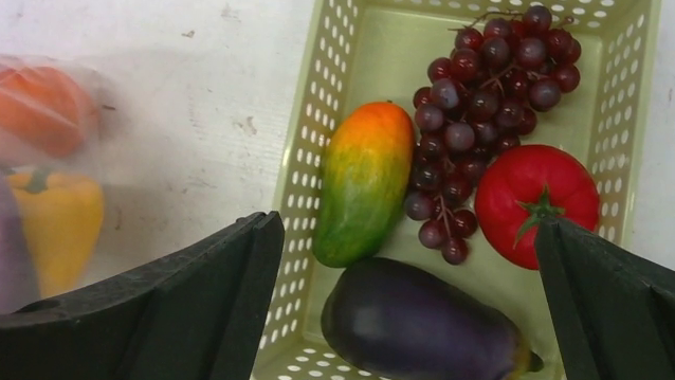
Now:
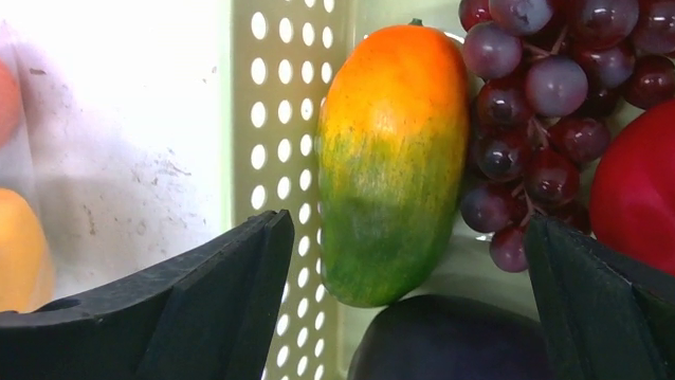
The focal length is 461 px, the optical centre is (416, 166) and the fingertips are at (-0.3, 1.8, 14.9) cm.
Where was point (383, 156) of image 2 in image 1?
[367, 164]
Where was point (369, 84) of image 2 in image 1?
[363, 126]
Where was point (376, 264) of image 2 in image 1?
[353, 229]
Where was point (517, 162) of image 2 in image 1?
[438, 178]
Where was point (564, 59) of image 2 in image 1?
[464, 124]
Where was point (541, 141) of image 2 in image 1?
[451, 168]
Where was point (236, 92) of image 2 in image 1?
[299, 117]
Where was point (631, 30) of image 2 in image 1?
[494, 112]
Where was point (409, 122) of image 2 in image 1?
[383, 147]
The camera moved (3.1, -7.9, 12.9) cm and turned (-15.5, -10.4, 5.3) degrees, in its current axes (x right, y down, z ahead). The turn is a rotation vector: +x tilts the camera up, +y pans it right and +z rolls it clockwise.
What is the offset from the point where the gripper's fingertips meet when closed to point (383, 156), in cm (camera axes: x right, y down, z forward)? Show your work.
Match in image 1: (367, 164)
Lens distortion: small
Without the rotation = (367, 164) rotated by (15.5, 10.4, -5.3) degrees = (445, 37)
Parallax in y = 37 - 156 = -119 px
Pixels from centre = 37 - 166 = -129 px
Depth = (focal length · move down - pixels from centre · move ahead) / parallax = (461 · (-7.9) - (-129) · 12.9) / (-119) = (-3641.9 - (-1664.1)) / (-119) = -1977.8 / (-119) = 16.6 cm
Right of the camera = (x - centre x) · depth / focal length = (383 - 416) · 16.6 / 461 = -1.2 cm
Down from the camera = (y - centre y) · depth / focal length = (156 - 166) · 16.6 / 461 = -0.4 cm
Offset = (right, down, depth) - fingertips = (-1.2, -0.4, 16.6) - (-0.3, 1.8, 14.9) = (-0.9, -2.2, 1.7) cm
Between the fingers? no
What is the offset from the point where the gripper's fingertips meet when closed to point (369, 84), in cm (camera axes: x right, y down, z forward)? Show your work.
Match in image 1: (363, 126)
Lens distortion: small
Without the rotation = (363, 126) rotated by (15.5, 10.4, -5.3) degrees = (437, -4)
Parallax in y = -4 - 84 = -88 px
Pixels from centre = -4 - 166 = -170 px
Depth = (focal length · move down - pixels from centre · move ahead) / parallax = (461 · (-7.9) - (-170) · 12.9) / (-88) = (-3641.9 - (-2193)) / (-88) = -1448.9 / (-88) = 16.5 cm
Right of the camera = (x - centre x) · depth / focal length = (369 - 416) · 16.5 / 461 = -1.7 cm
Down from the camera = (y - centre y) · depth / focal length = (84 - 166) · 16.5 / 461 = -2.9 cm
Offset = (right, down, depth) - fingertips = (-1.7, -2.9, 16.5) - (-0.3, 1.8, 14.9) = (-1.4, -4.7, 1.6) cm
Between the fingers? no
